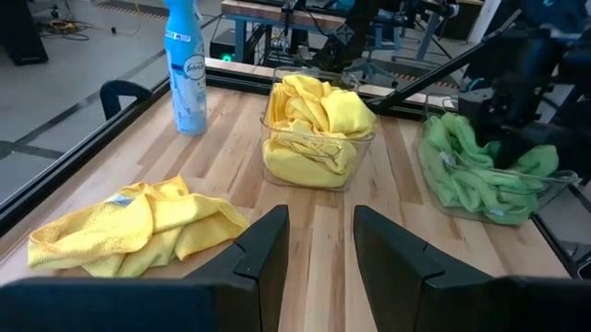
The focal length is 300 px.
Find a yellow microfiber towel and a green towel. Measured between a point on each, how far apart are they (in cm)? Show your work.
Yellow microfiber towel: pixel (157, 222), depth ≈ 35.9 cm
Green towel: pixel (495, 193), depth ≈ 44.7 cm
Difference in the image plane ≈ 46.8 cm
Depth difference = 44.7 − 35.9 = 8.8 cm
Total distance = √(difference in the image plane² + depth difference²) = √(46.8² + 8.8²) = 47.6 cm
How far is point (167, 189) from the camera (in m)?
0.431
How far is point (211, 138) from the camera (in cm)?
55.9
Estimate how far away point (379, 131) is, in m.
0.667
